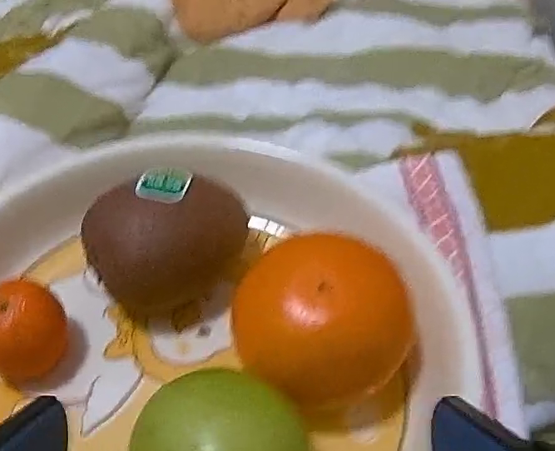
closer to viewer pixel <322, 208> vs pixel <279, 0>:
pixel <322, 208>
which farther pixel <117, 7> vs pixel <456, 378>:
pixel <117, 7>
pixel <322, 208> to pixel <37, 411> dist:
0.157m
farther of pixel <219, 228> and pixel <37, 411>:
pixel <219, 228>
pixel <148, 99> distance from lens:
0.657m
